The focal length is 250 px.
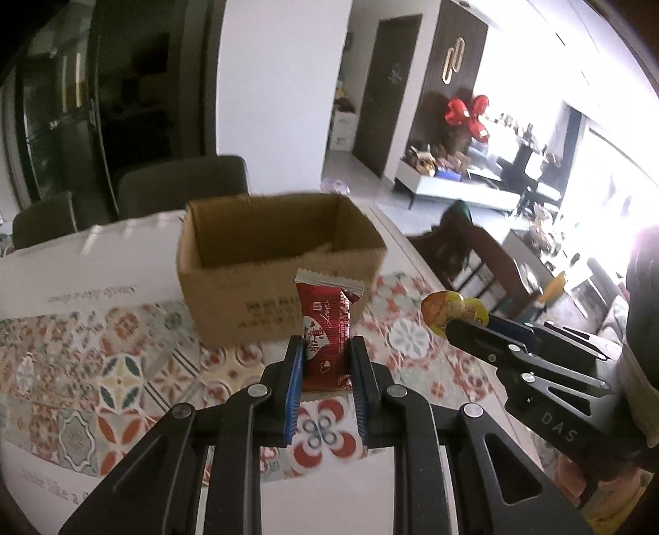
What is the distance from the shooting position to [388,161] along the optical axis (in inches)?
100.09

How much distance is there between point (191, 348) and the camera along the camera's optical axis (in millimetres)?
313

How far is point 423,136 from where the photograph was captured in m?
2.123

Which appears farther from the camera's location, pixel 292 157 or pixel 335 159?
pixel 335 159

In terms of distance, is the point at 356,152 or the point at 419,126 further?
the point at 356,152

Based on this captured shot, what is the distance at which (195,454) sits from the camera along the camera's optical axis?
56 mm

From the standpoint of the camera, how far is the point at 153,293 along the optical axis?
14.37 inches

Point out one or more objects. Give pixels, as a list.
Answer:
- open corrugated cardboard box (263,263)

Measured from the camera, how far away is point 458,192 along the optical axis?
2266mm

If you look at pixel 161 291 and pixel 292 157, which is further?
pixel 292 157

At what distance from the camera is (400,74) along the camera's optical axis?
78.24 inches

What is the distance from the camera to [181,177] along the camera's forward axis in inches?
20.71

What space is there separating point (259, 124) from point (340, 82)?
9.896ft

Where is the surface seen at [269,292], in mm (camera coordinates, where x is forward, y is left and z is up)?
(265, 61, -13)

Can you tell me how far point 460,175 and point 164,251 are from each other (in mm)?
2583

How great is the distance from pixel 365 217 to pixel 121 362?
412 millimetres

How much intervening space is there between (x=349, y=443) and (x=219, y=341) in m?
0.210

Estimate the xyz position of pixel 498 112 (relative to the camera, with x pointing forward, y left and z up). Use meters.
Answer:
(1.942, -1.996, 1.946)
